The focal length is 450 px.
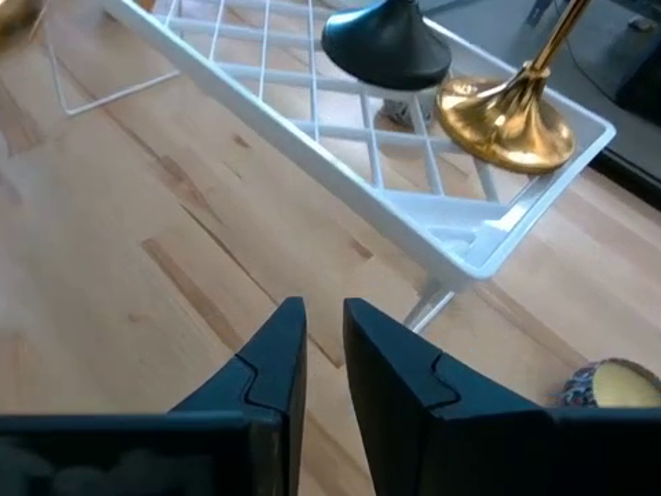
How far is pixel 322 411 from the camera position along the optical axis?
267mm

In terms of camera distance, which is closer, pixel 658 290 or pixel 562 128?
pixel 562 128

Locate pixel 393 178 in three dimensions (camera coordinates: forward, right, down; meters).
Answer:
(0.403, 0.054, -0.061)

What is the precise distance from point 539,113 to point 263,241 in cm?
19.5

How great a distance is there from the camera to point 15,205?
30.1 centimetres

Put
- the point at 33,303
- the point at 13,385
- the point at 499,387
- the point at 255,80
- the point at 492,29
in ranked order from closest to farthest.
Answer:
the point at 499,387 → the point at 255,80 → the point at 13,385 → the point at 33,303 → the point at 492,29

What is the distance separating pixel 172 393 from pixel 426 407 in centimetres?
22.4

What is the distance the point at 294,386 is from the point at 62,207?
0.312 meters

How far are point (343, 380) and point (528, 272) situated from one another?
18.5cm

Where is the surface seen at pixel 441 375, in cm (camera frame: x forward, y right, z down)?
(7.1, 1.7, 2.0)

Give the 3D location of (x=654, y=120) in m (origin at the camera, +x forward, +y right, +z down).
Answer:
(2.429, 1.652, -0.652)

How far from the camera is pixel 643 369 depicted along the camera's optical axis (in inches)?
11.42

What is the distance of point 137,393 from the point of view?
0.248 metres

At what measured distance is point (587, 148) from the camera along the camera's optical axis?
7.80 inches

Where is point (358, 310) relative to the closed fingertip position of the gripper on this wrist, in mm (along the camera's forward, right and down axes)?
(-11, 5, -5)

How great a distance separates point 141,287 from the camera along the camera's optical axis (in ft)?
0.942

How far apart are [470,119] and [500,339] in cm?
18.0

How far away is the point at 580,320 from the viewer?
1.160ft

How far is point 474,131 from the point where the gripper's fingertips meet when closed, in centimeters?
13.3

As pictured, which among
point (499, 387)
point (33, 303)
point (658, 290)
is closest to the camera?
point (499, 387)

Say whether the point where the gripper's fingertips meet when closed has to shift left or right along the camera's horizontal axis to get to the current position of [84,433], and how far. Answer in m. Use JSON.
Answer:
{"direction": "left", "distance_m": 0.020}

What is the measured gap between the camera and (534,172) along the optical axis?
201mm

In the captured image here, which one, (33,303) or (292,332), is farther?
(33,303)

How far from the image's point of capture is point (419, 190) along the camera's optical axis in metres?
0.399

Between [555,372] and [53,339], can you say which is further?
[555,372]

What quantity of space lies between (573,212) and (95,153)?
1.377 ft

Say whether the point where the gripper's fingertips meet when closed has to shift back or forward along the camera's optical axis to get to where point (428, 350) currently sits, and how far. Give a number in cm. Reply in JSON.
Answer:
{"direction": "back", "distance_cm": 3.1}
